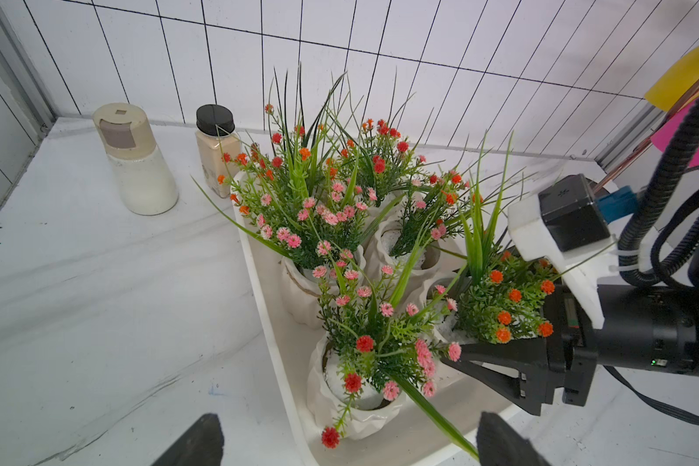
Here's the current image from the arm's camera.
In the pointing direction, the distance still to close between the jaws and the potted gypsophila at (374,359) is 7 centimeters.
In the pointing direction, the distance still to close between the jaws and the pot at (365,421) is 9 centimeters.
The horizontal offset in the image from the tool tip to the potted gypsophila at (374,359) is 2 centimeters to the right.
Compared with the jaws, the pot at (365,421) is off to the right.
